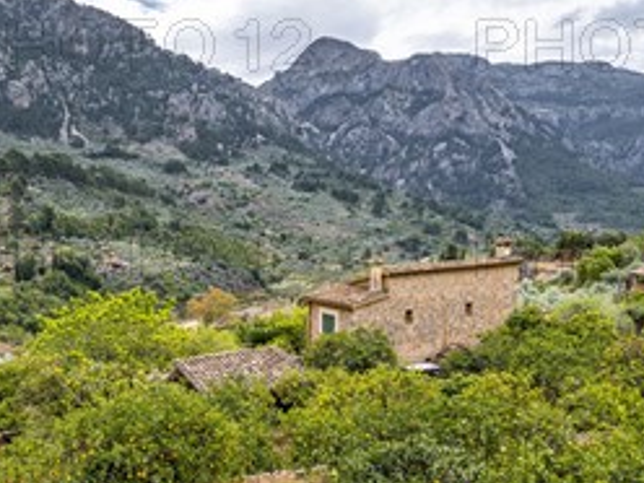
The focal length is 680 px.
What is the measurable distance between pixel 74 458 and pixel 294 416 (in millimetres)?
4482

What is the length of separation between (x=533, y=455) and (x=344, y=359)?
13.6m

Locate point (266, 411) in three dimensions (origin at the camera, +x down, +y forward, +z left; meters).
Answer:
(3.48, 13.97, 1.22)

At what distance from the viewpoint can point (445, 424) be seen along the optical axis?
33.4ft

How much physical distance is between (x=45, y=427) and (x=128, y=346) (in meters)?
8.18

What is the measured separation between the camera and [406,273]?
88.2 feet

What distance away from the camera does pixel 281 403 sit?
57.4 ft

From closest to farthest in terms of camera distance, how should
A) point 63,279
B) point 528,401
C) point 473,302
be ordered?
1. point 528,401
2. point 473,302
3. point 63,279

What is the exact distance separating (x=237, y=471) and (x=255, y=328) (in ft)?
71.7

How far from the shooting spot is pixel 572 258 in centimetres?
6882

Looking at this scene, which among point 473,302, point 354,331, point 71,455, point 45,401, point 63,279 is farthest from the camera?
point 63,279

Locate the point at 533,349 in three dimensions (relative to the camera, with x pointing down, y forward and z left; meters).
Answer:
(2.81, 19.06, -5.35)

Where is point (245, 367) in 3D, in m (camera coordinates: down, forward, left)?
(3.74, 20.14, 2.38)

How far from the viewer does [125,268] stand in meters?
66.7

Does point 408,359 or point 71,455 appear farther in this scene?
point 408,359

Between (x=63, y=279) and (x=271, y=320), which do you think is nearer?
(x=271, y=320)

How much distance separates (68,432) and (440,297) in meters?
20.9

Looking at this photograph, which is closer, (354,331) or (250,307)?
(354,331)

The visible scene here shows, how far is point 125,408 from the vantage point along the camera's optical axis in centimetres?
921

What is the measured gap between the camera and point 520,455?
8.49 m

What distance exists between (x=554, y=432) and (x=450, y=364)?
41.6 ft

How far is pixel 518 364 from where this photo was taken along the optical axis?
18254mm

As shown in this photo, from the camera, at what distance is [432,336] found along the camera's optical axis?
2816 centimetres
